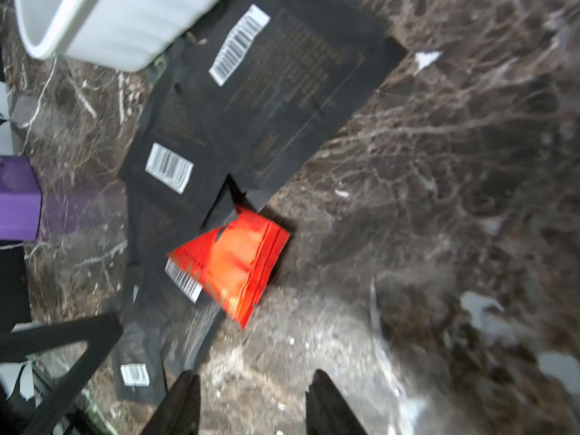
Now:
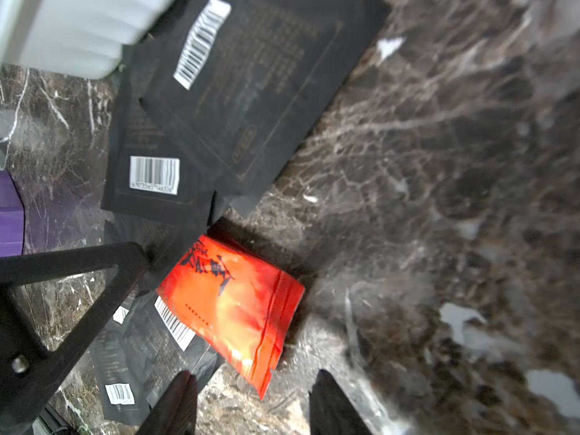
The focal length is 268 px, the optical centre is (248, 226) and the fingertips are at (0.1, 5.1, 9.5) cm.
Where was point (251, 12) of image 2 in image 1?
[287, 28]
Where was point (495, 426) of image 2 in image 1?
[507, 403]
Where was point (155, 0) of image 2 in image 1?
[200, 1]
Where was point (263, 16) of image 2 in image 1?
[297, 35]
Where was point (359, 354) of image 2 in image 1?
[380, 337]
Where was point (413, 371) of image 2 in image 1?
[432, 353]
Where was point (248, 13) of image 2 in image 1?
[285, 29]
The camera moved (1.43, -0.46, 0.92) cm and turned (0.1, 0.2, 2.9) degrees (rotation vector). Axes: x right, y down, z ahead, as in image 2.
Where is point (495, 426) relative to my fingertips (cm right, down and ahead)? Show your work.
Match in image 1: (507, 403)
Lens distortion: small
Corrected for the turn = (507, 403) rotated by (-0.1, -0.2, -2.9) degrees = (514, 390)
Parallax in y = 390 - 426 = -36 px
Pixels from centre = 390 - 226 = 164 px
Depth = (focal length * move down - pixels from centre * move ahead) / parallax = (268 * (-0.46) - 164 * 0.92) / (-36) = (-123.28 - 150.88) / (-36) = -274.16 / (-36) = 7.6 cm
Right of the camera: about 7.1 cm
Down from the camera: about 5.3 cm
From the fingertips = (right, down, depth) - fingertips = (7.1, 5.3, 7.6) - (0.1, 5.1, 9.5) = (7.0, 0.2, -1.9) cm
Would closing now pinch that exact spot? no
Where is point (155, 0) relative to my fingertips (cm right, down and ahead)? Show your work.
Match in image 1: (200, 1)
Lens distortion: small
Corrected for the turn = (200, 1) rotated by (-0.1, -0.2, -2.9) degrees = (188, 4)
Parallax in x = 188 - 155 = 33 px
Pixels from centre = 188 - 248 = -60 px
Depth = (focal length * move right - pixels from centre * move ahead) / parallax = (268 * 1.43 - (-60) * 0.92) / 33 = (383.24 - (-55.2)) / 33 = 438.44 / 33 = 13.3 cm
Right of the camera: about -4.6 cm
Down from the camera: about -10.5 cm
From the fingertips = (right, down, depth) - fingertips = (-4.6, -10.5, 13.3) - (0.1, 5.1, 9.5) = (-4.7, -15.6, 3.8) cm
Would closing now pinch that exact spot? no
